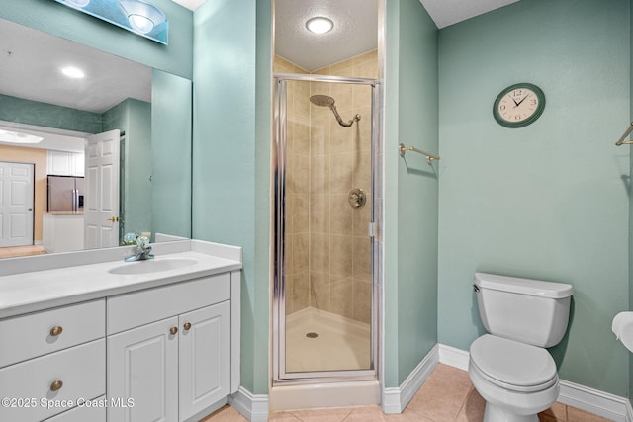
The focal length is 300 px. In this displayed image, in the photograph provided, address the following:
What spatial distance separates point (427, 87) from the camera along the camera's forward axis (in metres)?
2.12

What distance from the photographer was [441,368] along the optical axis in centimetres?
223

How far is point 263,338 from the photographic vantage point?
5.50ft

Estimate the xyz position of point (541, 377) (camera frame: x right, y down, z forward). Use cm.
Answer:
(101, 75, 135)

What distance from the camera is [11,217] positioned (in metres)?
1.44

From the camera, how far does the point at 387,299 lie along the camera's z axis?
179 centimetres

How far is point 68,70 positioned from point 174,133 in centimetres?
60

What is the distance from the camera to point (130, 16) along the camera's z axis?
1776 mm

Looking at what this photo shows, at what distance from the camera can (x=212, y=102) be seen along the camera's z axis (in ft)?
6.25

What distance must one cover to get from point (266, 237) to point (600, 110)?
80.7 inches

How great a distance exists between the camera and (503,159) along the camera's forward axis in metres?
2.04

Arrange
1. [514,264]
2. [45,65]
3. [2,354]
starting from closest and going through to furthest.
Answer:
1. [2,354]
2. [45,65]
3. [514,264]

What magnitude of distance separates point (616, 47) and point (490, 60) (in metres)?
0.63

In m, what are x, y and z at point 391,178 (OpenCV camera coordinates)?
(0.44, -0.19, 1.77)

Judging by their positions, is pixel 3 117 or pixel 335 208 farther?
pixel 335 208

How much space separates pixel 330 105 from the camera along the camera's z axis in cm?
203

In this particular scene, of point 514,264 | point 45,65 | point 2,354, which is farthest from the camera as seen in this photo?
point 514,264

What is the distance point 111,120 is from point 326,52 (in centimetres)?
173

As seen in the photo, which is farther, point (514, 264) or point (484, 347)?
point (514, 264)

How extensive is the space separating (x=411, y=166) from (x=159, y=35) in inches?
71.1

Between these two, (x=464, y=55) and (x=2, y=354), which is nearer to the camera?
(x=2, y=354)

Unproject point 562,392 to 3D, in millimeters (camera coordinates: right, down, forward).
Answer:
(1491, 1104, 1829)

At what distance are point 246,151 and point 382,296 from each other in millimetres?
1157
